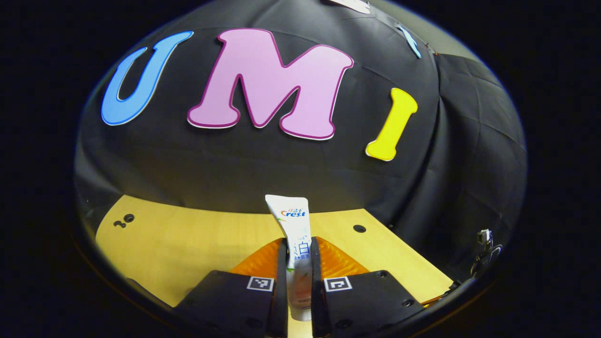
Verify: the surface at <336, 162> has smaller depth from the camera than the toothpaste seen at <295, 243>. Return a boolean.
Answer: false
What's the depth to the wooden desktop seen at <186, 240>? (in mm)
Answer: 283 millimetres from the camera.
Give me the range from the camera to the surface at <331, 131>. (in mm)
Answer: Approximately 384 millimetres.
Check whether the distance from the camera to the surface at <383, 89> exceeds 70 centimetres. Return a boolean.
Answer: false
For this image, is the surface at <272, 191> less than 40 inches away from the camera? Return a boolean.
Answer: true
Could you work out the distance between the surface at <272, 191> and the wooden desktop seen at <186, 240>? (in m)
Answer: About 0.312 metres.
